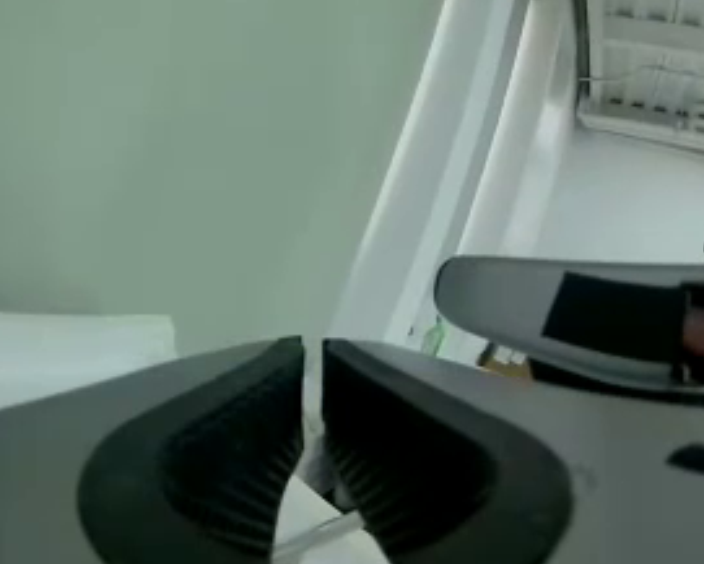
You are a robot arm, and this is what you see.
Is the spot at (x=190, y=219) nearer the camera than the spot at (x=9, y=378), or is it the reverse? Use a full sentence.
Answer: Measured from the camera, the closer of the spot at (x=190, y=219) and the spot at (x=9, y=378) is the spot at (x=9, y=378).
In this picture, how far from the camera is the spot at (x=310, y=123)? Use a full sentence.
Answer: From where the picture was taken, the spot at (x=310, y=123) is about 87.9 cm away.
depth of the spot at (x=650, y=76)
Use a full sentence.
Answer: Relative to the camera, the spot at (x=650, y=76) sits at a depth of 296.3 cm.
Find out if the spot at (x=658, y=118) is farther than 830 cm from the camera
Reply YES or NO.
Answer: NO
